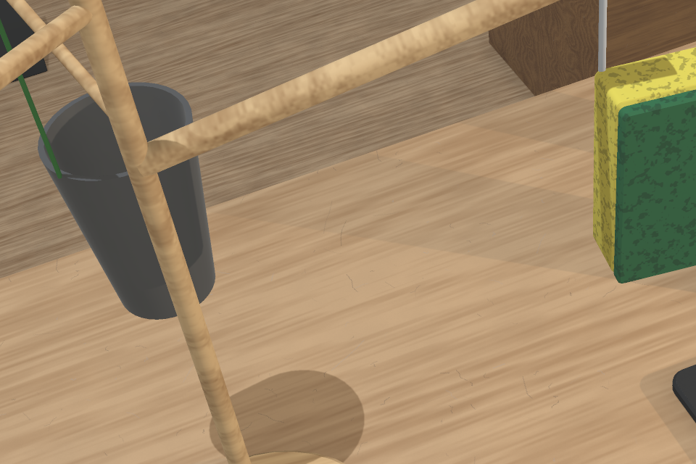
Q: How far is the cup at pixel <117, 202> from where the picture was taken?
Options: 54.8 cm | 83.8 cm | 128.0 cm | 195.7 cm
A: 54.8 cm
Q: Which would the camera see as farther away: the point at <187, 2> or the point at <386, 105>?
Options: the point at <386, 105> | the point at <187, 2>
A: the point at <187, 2>
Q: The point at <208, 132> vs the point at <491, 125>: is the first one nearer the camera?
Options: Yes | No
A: Yes
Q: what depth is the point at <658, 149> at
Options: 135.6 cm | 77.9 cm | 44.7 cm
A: 44.7 cm
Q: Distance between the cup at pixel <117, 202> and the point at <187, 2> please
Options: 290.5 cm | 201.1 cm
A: 201.1 cm
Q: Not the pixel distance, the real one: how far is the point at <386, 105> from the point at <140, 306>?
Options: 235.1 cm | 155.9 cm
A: 155.9 cm
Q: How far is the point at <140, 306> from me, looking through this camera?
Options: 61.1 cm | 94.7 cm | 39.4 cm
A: 61.1 cm
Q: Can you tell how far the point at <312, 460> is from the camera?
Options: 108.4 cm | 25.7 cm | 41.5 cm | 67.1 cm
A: 67.1 cm
